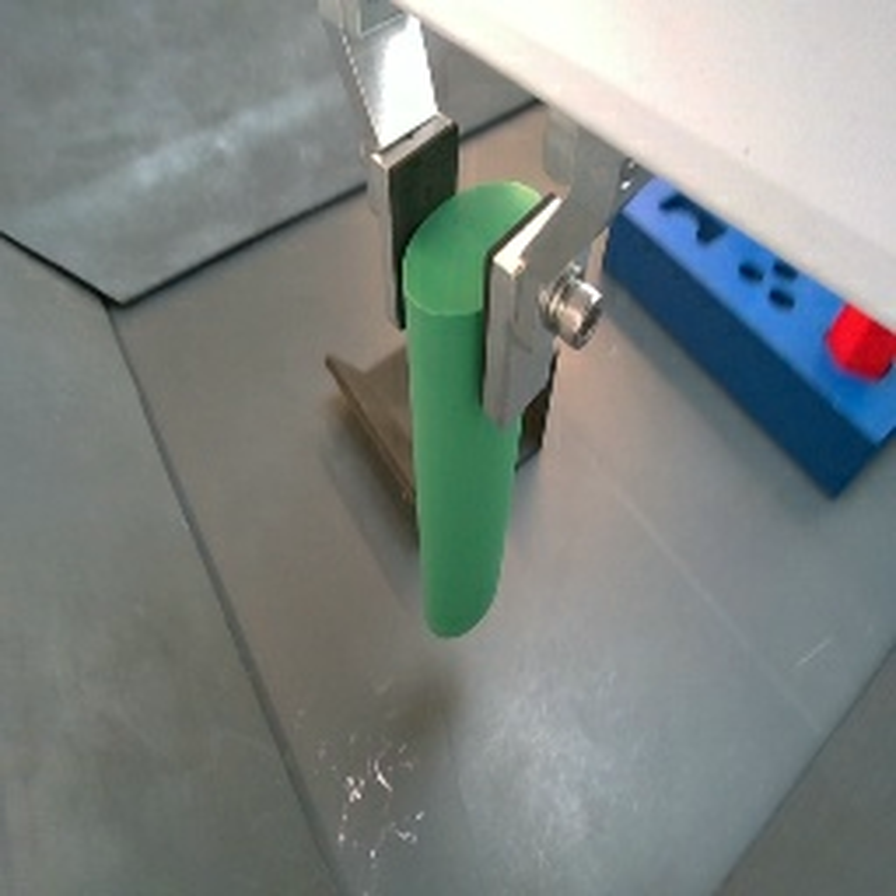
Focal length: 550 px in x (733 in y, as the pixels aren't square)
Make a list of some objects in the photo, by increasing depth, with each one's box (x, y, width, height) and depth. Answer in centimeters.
- red peg: [826, 304, 70, 74], 35.0 cm
- blue block with holes: [606, 178, 290, 316], 38.7 cm

